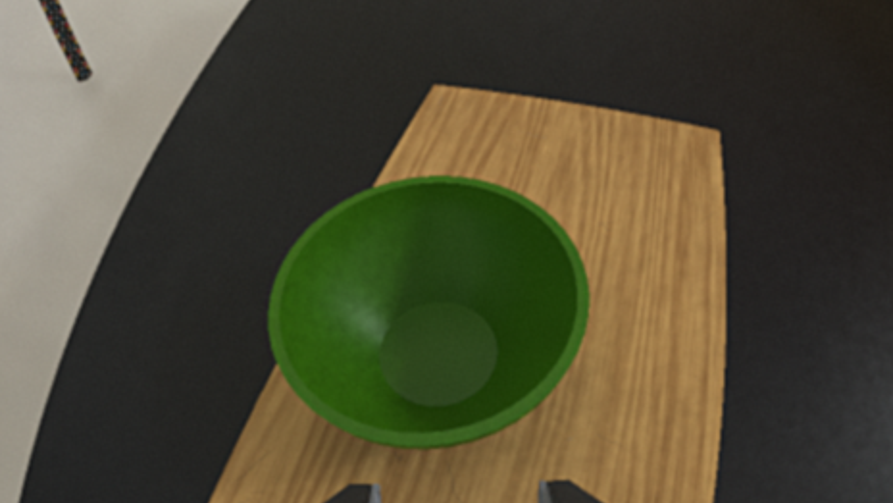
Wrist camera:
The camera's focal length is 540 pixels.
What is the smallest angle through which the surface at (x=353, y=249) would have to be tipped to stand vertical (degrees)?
About 28°.

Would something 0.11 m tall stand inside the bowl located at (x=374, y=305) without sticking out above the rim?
No.

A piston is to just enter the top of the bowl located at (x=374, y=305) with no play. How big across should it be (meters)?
About 0.12 m.

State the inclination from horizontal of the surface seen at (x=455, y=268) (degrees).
About 49°.

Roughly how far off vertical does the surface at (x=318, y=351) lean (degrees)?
About 31°.

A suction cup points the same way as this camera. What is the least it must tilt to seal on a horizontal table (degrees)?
About 39°.

